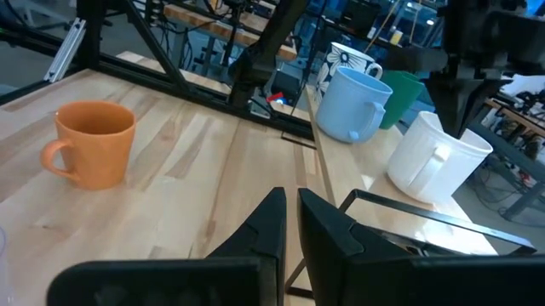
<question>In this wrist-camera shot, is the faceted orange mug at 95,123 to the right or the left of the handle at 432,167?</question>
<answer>Left.</answer>
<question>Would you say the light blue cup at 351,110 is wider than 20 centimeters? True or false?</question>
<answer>False.</answer>
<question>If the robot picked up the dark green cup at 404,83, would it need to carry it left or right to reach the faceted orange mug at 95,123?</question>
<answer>Left.</answer>
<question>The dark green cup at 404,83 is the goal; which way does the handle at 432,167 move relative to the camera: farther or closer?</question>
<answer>Farther.</answer>
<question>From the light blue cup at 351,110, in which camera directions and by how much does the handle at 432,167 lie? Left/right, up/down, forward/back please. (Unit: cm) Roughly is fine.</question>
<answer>Right 7 centimeters, then down 7 centimeters, then back 7 centimeters.</answer>
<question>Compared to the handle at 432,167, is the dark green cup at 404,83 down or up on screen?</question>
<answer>Up.</answer>
